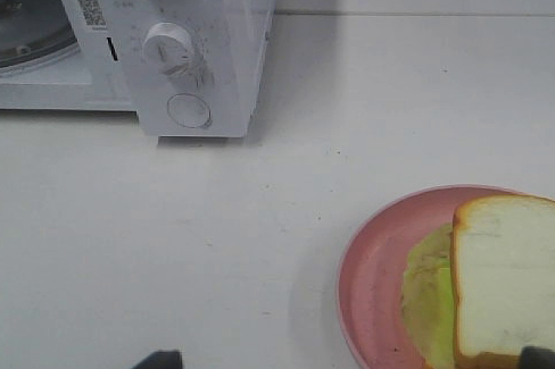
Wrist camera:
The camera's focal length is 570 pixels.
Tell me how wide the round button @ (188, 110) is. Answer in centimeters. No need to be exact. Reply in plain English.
Around 4 centimeters across.
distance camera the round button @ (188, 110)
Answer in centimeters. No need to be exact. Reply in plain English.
Approximately 49 centimeters.
